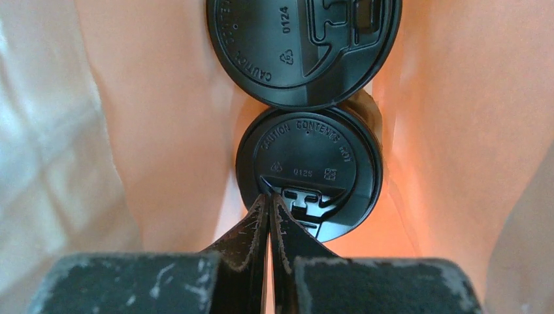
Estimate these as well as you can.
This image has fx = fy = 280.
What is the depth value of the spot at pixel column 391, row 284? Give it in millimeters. 32
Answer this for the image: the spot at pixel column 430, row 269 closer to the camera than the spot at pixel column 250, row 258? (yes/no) Yes
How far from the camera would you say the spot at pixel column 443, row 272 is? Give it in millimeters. 33
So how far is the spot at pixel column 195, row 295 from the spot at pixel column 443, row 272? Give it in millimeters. 29
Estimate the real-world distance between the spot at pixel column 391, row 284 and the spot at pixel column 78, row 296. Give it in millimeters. 35
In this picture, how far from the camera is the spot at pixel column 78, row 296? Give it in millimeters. 31
